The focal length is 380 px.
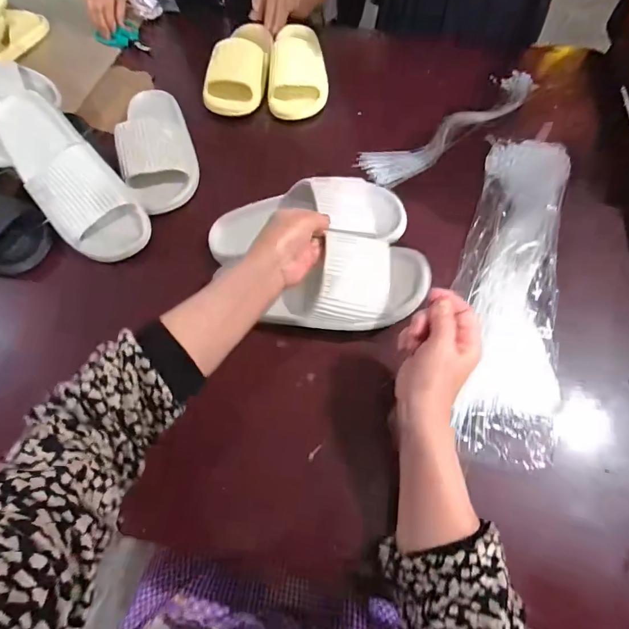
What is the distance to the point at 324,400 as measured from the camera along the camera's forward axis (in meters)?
0.577

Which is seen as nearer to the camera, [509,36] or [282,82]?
[282,82]

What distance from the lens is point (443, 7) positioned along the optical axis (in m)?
0.757

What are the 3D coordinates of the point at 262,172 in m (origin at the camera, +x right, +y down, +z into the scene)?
(-0.086, -0.236, 0.624)

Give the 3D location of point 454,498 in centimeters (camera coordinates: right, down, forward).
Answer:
(11.9, 15.7, 32.9)

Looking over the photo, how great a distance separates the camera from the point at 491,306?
473 mm

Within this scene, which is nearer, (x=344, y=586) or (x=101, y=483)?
(x=101, y=483)

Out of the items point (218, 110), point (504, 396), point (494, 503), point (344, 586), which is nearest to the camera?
point (504, 396)

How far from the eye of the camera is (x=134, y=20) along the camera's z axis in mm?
819

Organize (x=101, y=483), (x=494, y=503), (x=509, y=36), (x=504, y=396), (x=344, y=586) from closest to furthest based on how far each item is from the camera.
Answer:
(x=101, y=483) < (x=504, y=396) < (x=344, y=586) < (x=509, y=36) < (x=494, y=503)

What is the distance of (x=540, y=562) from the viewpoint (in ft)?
2.895

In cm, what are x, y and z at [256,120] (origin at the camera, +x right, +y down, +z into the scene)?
(-10.4, -34.7, 67.0)

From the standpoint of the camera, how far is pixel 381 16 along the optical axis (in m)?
0.800

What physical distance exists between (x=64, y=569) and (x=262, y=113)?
2.262ft

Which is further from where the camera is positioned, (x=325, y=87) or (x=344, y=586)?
(x=325, y=87)

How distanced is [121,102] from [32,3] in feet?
2.509

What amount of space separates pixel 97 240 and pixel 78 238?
0.024 meters

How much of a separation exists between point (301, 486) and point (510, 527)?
705 mm

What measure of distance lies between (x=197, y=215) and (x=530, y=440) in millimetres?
538

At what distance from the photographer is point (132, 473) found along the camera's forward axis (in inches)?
12.98

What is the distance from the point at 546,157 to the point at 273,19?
0.524m

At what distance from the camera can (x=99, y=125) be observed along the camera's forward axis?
0.669 meters

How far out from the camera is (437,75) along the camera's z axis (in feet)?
2.455
